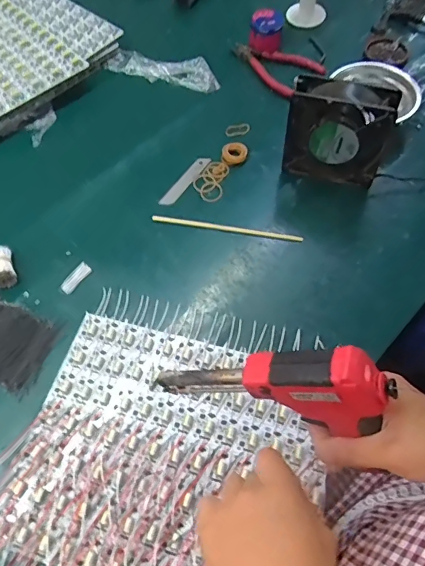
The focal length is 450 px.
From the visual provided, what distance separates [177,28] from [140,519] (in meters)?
0.792

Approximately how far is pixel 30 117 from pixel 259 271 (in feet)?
1.400

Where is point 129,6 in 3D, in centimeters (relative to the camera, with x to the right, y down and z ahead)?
(-15.4, -50.8, 85.8)

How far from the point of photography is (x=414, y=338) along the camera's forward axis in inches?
39.19

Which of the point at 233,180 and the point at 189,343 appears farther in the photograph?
the point at 233,180

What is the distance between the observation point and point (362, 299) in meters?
0.515

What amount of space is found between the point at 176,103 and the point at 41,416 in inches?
19.71

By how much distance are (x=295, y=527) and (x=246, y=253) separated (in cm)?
35.3

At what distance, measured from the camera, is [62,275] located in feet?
1.789

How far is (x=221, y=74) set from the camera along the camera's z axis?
74.0 cm

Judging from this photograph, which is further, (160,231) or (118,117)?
(118,117)

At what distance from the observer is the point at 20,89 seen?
2.181 ft

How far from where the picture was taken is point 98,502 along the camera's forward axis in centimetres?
40.3

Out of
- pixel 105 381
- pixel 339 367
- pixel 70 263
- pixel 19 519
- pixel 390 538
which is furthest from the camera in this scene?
pixel 70 263

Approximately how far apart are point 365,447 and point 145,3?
0.856 meters

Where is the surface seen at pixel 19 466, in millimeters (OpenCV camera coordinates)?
(-189, 180, 425)

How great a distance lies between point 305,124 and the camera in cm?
56.3

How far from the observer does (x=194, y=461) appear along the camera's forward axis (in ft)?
1.386

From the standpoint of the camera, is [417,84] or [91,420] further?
[417,84]

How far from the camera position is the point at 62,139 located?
675 mm

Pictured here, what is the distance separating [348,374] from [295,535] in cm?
9.9

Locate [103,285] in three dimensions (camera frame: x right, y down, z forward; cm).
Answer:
(-13.1, 0.3, 53.7)

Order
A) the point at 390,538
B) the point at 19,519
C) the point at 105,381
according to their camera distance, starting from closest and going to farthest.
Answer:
the point at 390,538, the point at 19,519, the point at 105,381
